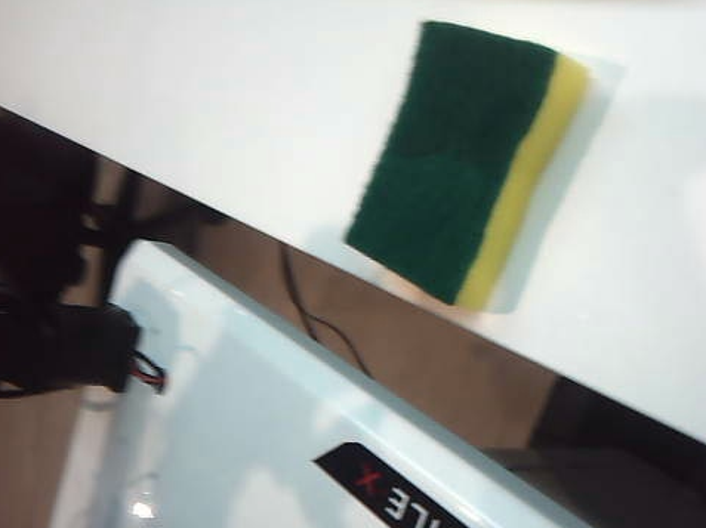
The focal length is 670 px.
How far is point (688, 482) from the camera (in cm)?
80.3
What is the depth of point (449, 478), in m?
0.310
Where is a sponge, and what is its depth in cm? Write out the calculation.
Location: (475, 161)
Endpoints: (420, 289), (512, 39)
Size in pixels = sqrt((512 - 420)**2 + (289 - 39)**2) = 266 px
True size ~ 10.1 cm
Depth = focal length * true size / size in pixels = 670 * 10.1 / 266 = 25.4 cm
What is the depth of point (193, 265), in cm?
49.6
